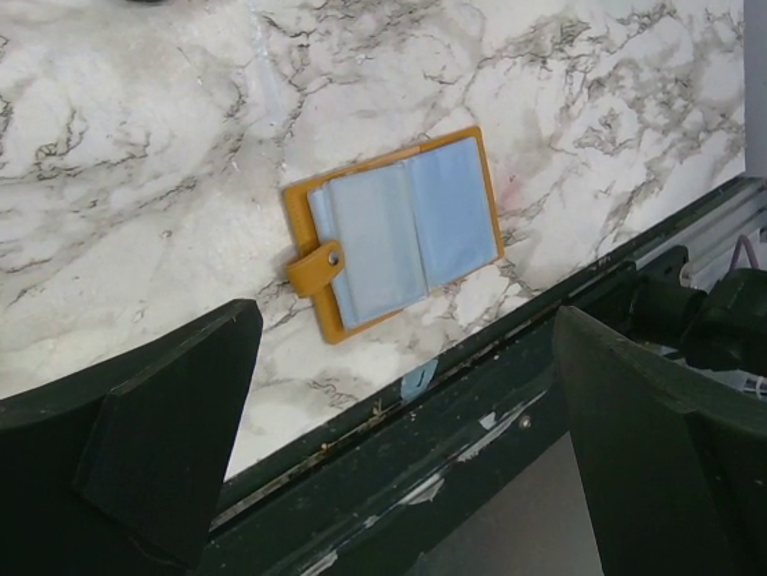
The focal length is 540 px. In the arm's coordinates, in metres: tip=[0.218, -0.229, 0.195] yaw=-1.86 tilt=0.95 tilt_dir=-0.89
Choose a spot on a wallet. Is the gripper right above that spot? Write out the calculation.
Wallet: at (397, 225)
Where the gripper would land: (204, 251)
Offset right in the picture ≈ 0.119 m
Offset up in the picture ≈ 0.007 m
Picture right, in the arm's axes = (cos(yaw), sin(yaw)) = (cos(-1.86), sin(-1.86)) = (-0.285, -0.958)
Picture up, in the arm's axes = (-sin(yaw), cos(yaw)) = (0.958, -0.285)
Move = offset right × picture right + offset up × picture up = 0.119 × (-0.285, -0.958) + 0.007 × (0.958, -0.285) = (-0.027, -0.116) m
New position = tip + move = (0.218, -0.229) + (-0.027, -0.116) = (0.191, -0.345) m
Length of the move = √((-0.027)² + (-0.116)²) = 0.119 m
Lined up (within 0.02 m)? 0.119 ≥ 0.02, so no
